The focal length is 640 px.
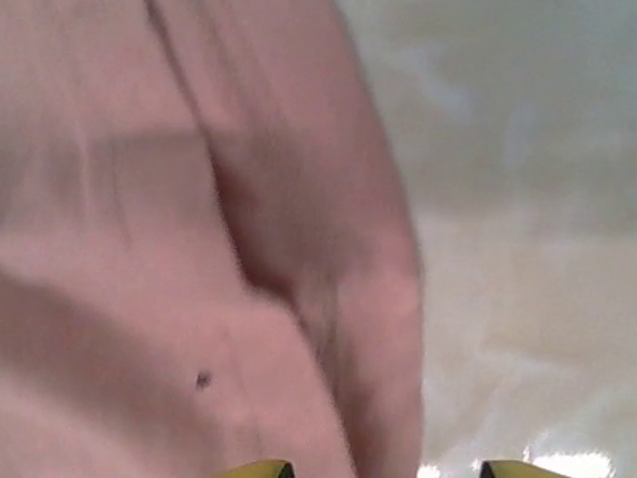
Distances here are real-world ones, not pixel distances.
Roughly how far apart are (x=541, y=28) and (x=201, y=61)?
0.223 feet

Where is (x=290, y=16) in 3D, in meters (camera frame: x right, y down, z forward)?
(-0.005, -0.044, 0.127)

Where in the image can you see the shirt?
(63,263)

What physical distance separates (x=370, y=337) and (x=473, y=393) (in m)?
0.026

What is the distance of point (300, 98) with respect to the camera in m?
0.130

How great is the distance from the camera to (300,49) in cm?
12.8

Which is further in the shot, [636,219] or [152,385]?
[152,385]

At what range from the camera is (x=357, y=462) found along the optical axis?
0.145 metres

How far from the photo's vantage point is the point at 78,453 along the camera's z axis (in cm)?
15.4

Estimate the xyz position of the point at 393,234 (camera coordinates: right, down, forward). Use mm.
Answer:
(16, -1, 133)

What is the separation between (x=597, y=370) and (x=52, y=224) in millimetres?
123

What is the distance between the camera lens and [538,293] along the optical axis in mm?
130

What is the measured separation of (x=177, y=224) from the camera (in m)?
0.140

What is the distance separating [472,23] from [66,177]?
91 millimetres

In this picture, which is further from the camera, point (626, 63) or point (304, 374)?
point (304, 374)

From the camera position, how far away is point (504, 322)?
0.133m

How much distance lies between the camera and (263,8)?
0.420ft
